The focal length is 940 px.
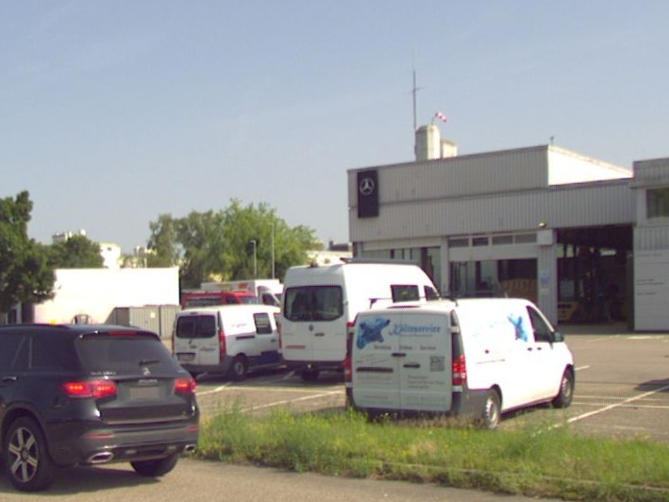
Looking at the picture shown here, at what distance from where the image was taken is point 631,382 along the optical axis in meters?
20.7

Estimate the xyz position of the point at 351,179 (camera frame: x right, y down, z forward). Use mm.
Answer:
(764, -3676, 52221)

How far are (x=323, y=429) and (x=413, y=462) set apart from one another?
5.29ft

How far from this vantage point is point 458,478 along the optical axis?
9.79 metres

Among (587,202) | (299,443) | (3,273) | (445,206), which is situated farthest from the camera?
(3,273)

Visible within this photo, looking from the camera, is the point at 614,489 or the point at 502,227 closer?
the point at 614,489

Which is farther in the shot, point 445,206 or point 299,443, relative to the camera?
point 445,206

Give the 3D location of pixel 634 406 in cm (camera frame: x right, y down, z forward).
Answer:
(497, 258, 1688)

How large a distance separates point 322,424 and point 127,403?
13.4ft

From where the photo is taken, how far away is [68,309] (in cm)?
6558

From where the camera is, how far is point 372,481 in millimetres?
10149

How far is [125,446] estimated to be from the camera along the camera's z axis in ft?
26.4

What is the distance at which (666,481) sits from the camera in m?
9.13

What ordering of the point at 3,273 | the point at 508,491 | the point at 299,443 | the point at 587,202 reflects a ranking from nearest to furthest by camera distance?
the point at 508,491
the point at 299,443
the point at 587,202
the point at 3,273

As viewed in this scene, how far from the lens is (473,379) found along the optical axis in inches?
507

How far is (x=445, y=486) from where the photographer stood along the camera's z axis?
983cm

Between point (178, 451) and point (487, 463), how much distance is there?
3.46 metres

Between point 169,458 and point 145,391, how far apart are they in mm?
601

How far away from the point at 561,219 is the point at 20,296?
34.6 metres

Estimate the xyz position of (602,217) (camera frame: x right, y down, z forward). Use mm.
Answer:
(11779, -1367, 45512)

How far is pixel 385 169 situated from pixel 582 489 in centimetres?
4233

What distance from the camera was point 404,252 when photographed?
50832 millimetres

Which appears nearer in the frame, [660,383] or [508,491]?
[508,491]
